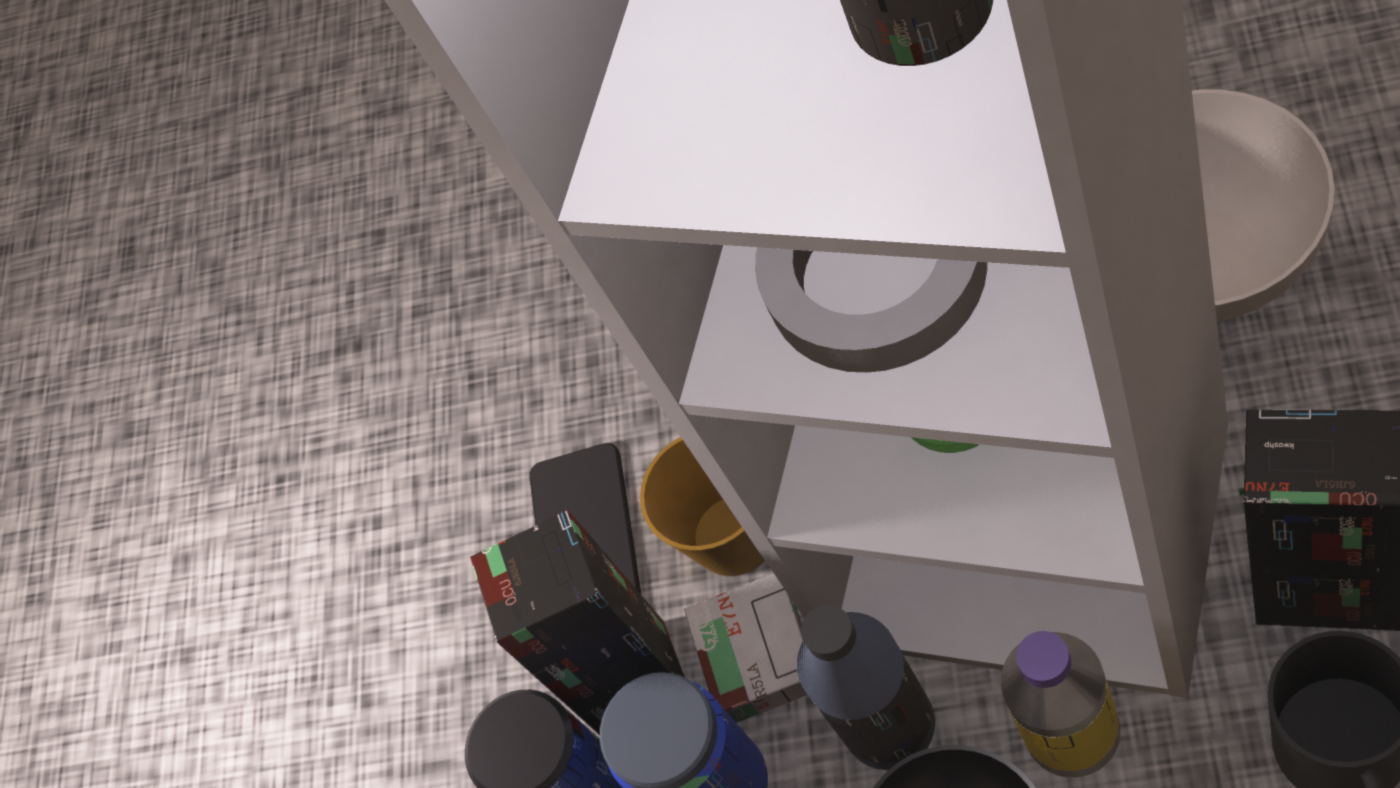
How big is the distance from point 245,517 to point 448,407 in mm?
182

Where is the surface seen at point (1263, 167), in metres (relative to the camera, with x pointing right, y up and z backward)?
(0.396, 0.159, -1.300)

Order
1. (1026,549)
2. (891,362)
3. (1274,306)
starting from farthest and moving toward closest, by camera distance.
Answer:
(1274,306)
(1026,549)
(891,362)

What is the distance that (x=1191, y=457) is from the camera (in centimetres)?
107.1

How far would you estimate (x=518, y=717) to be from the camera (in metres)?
1.179

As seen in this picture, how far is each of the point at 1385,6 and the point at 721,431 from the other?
67.9cm

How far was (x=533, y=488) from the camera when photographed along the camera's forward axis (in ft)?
4.517

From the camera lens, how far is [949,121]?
2.517ft

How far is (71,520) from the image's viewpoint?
1.501 meters

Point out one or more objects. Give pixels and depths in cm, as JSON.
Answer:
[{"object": "bottle", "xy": [1061, 703], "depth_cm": 107.6}, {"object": "jar", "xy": [676, 738], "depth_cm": 112.2}]

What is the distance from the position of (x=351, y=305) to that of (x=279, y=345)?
6.8 centimetres

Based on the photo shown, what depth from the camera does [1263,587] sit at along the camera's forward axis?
1123 mm

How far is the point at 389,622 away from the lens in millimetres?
1369

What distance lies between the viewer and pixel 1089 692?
108.1cm

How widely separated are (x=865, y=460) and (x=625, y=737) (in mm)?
225

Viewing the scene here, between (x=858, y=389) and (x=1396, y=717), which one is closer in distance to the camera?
(x=858, y=389)

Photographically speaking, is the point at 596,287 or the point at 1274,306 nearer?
the point at 596,287

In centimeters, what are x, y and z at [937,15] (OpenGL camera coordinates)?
(9.7, 15.4, -75.2)
